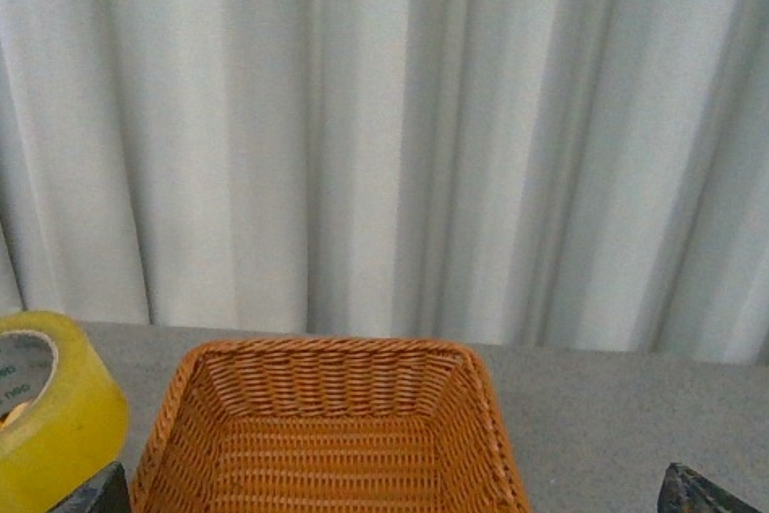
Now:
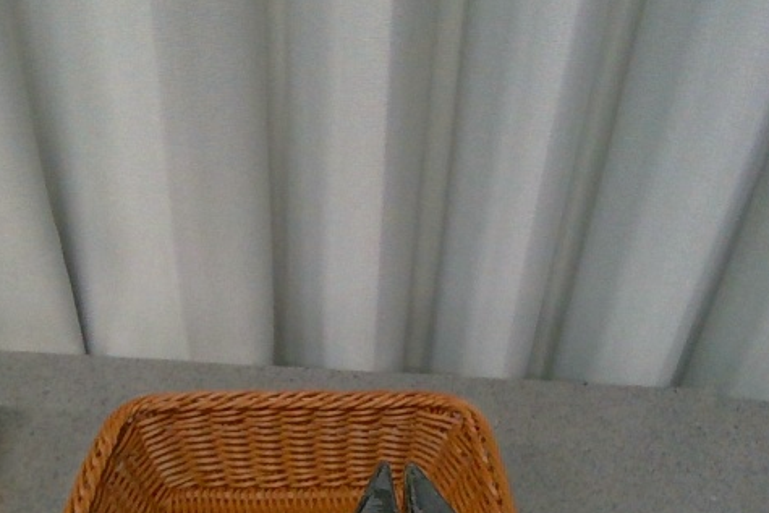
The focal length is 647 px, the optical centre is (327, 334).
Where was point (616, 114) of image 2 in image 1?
[586, 123]
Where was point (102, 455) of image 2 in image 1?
[183, 380]
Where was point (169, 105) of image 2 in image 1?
[231, 117]
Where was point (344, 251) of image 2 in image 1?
[367, 235]
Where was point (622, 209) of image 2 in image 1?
[594, 201]
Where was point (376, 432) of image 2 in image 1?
[394, 372]
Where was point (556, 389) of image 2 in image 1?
[543, 352]
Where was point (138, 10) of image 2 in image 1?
[211, 44]
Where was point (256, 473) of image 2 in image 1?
[298, 404]
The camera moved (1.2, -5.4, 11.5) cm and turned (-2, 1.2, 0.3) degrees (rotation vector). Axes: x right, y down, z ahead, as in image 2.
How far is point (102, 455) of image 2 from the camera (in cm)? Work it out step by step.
Match in image 1: (183, 380)
Lens distortion: small
With the camera's turn undone = (183, 380) rotated by (2, -1.2, -0.3) degrees = (169, 358)
Parallax in y = 358 - 455 = -97 px
Pixels from centre = 358 - 334 = 24 px
Depth = (focal length · move down - pixels from centre · move ahead) / parallax = (647 · (-5.4) - 24 · 11.5) / (-97) = (-3493.8 - 276) / (-97) = -3769.8 / (-97) = 38.9 cm
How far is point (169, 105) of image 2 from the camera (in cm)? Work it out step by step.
Match in image 1: (231, 117)
Lens distortion: small
With the camera's turn undone = (231, 117) rotated by (2, -1.2, -0.3) degrees = (215, 91)
Parallax in x = 215 - 169 = 46 px
Pixels from centre = 215 - 327 = -112 px
Depth = (focal length · move right - pixels from centre · move ahead) / parallax = (647 · 1.2 - (-112) · 11.5) / 46 = (776.4 - (-1288)) / 46 = 2064.4 / 46 = 44.9 cm
